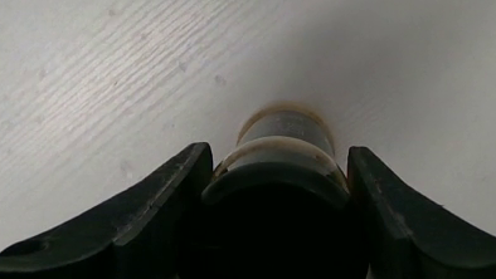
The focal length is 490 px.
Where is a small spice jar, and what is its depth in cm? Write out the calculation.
Pixel: (275, 255)
Opposite edges: (179, 253), (352, 204)
Apparent size = √((352 − 179)² + (253 − 204)²) = 180 px
Physical size ≈ 3.8 cm
Depth = focal length × physical size / apparent size = 490 × 3.8 / 180 = 10.3 cm
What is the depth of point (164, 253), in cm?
9.8
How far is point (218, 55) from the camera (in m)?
0.198
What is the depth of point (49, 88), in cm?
19.4
